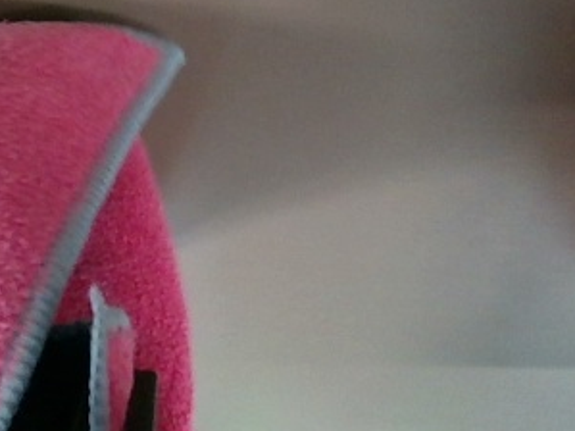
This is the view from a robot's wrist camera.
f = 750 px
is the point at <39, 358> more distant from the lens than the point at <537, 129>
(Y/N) N
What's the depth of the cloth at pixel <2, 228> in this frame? 0.165 m
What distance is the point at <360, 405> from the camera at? 0.422 m
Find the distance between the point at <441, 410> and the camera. 0.428 m
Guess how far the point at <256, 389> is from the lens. 0.408 m
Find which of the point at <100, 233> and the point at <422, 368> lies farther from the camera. The point at <422, 368>
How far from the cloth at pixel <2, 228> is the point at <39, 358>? 0.033 m
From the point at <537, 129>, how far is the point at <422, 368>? 0.162 m
